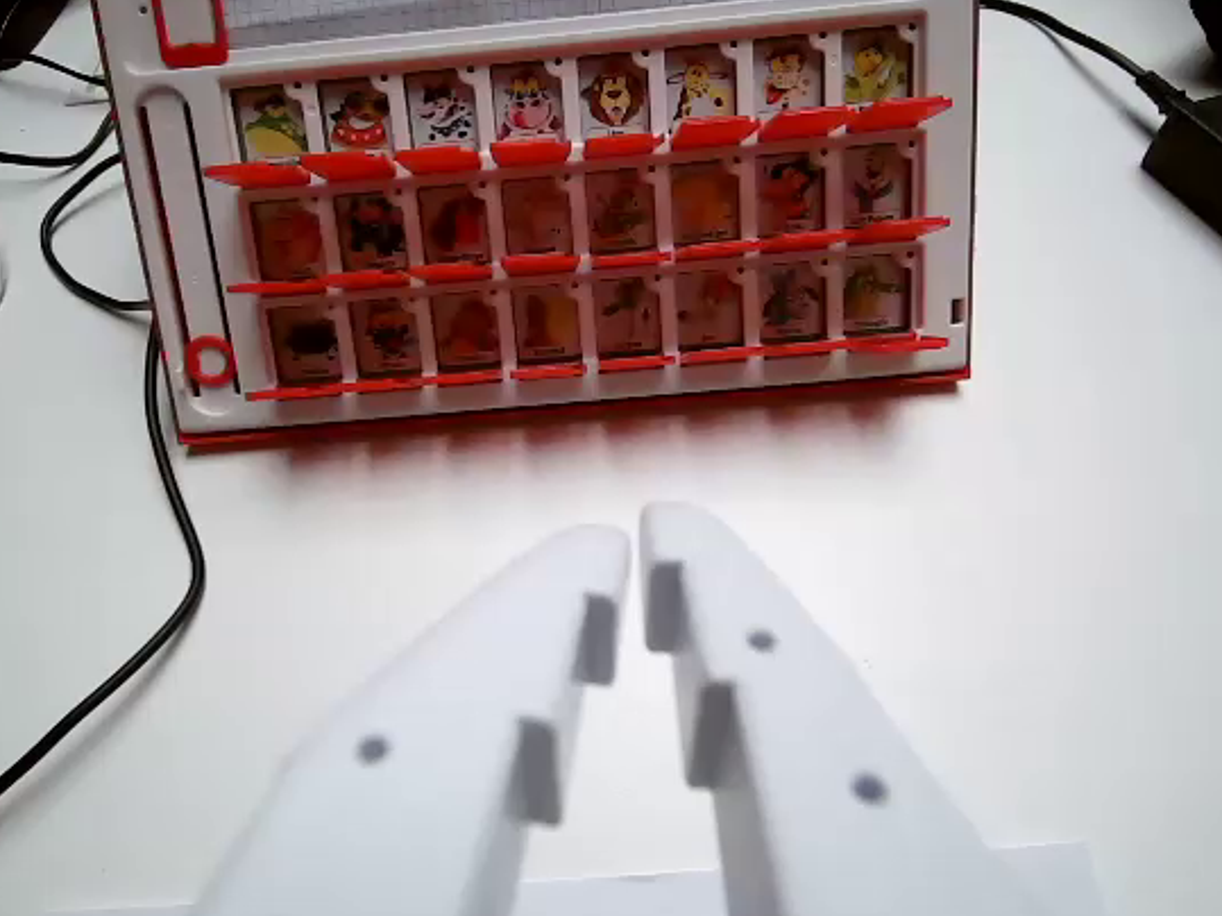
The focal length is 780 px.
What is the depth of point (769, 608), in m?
0.08
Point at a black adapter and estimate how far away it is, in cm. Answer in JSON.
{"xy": [1209, 128], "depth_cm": 33.7}
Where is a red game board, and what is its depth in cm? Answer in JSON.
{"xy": [558, 400], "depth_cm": 30.4}
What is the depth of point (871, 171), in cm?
28.9
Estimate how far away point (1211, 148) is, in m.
0.34
